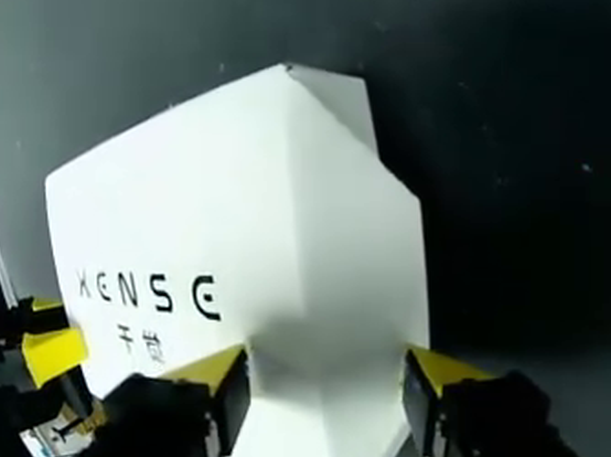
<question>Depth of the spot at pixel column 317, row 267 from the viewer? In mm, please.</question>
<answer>approx. 97 millimetres</answer>
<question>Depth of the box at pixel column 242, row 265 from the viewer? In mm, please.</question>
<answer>approx. 107 millimetres</answer>
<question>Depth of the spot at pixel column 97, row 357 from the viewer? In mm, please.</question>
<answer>approx. 194 millimetres</answer>
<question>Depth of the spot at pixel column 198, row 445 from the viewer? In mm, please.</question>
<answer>approx. 66 millimetres</answer>
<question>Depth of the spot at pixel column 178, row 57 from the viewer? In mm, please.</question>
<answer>approx. 165 millimetres</answer>
